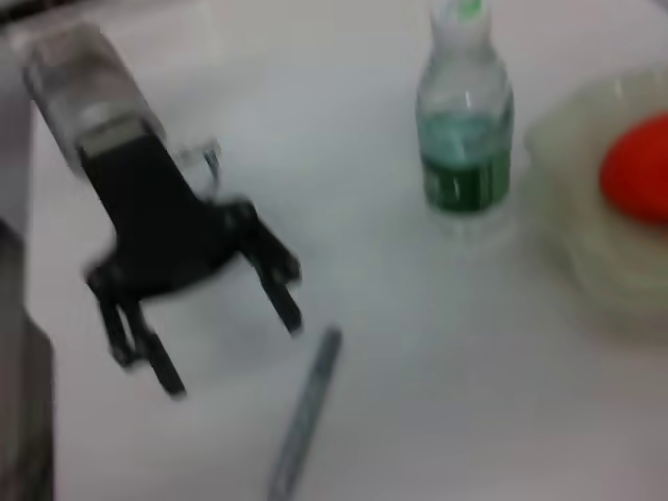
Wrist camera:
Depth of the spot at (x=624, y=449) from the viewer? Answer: 34.8 cm
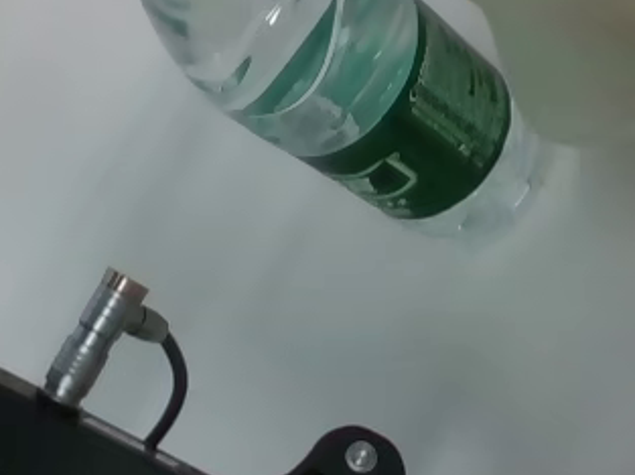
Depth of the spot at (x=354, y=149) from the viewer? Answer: 35.1 cm
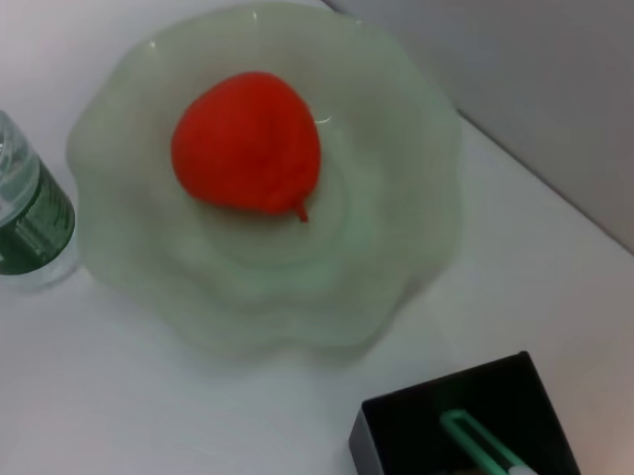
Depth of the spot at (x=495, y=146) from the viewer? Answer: 43.3 cm
